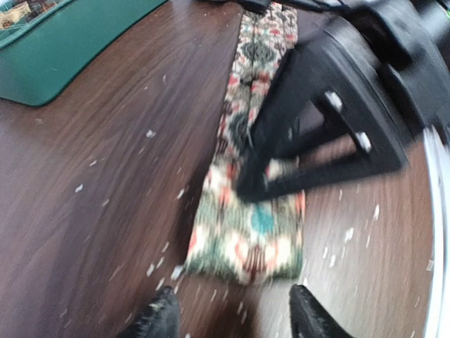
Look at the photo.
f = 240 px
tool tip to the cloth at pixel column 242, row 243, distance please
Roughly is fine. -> approx 1 in
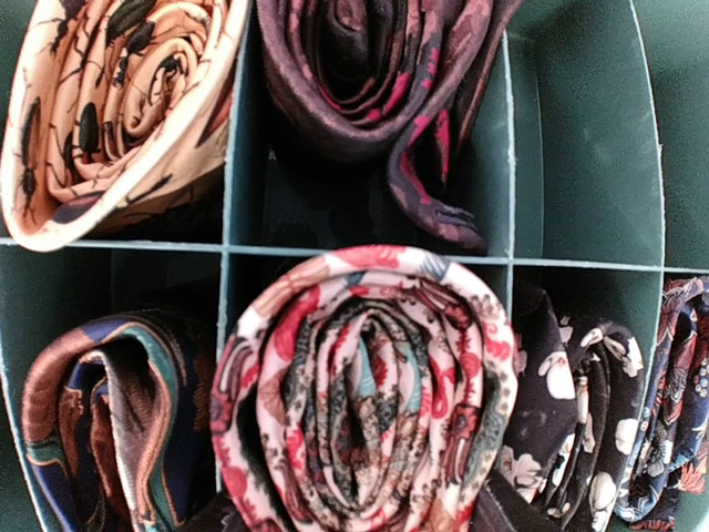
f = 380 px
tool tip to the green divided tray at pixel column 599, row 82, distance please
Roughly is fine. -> approx 6 in
